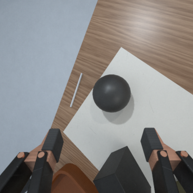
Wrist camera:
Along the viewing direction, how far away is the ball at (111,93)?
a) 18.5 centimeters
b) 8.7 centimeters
a
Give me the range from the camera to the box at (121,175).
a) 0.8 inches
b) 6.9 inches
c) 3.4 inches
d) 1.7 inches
b
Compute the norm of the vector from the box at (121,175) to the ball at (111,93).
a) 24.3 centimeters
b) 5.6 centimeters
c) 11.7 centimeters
c
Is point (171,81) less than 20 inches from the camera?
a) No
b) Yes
b
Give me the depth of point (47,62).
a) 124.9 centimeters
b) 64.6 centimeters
a
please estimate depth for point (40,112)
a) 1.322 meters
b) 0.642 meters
a
